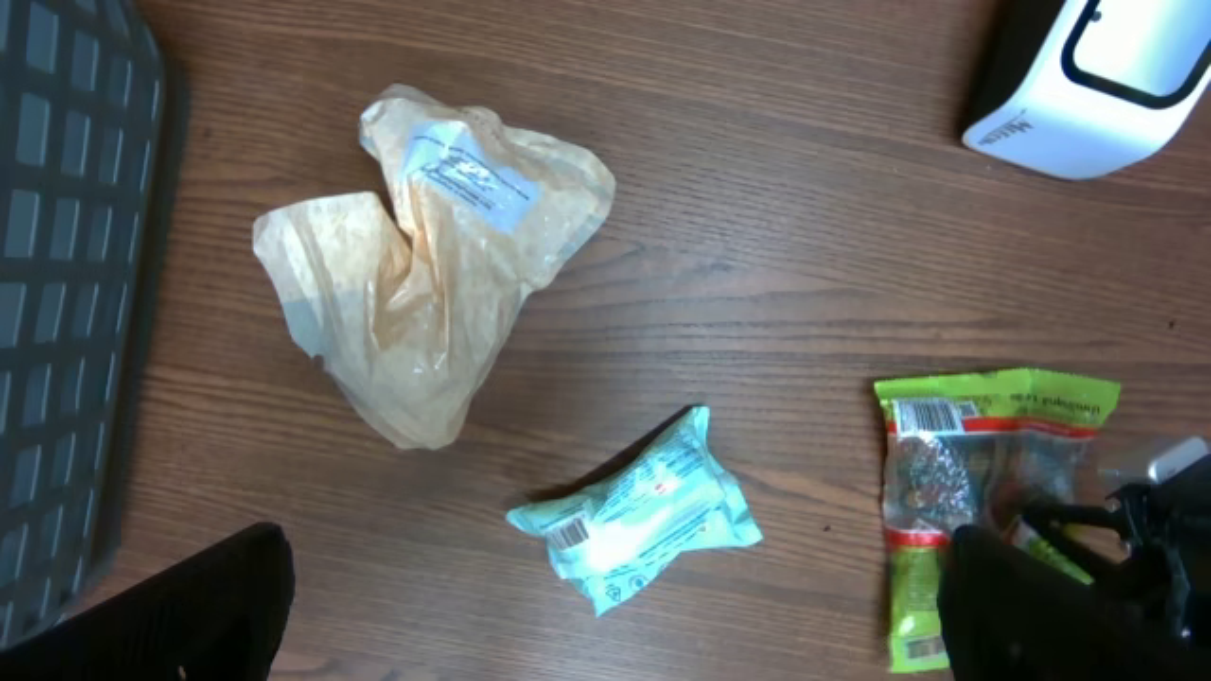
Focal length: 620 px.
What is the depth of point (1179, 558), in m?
0.271
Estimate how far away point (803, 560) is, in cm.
39.0
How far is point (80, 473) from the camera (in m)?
0.317
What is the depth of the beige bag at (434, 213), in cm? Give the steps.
Physical size ≈ 15.9 cm
Edges: (328, 370), (498, 120)
Size in pixels = √((498 - 328)² + (370 - 120)²) = 302 px
Distance = focal length · physical size / size in pixels = 620 · 15.9 / 302 = 32.6 cm
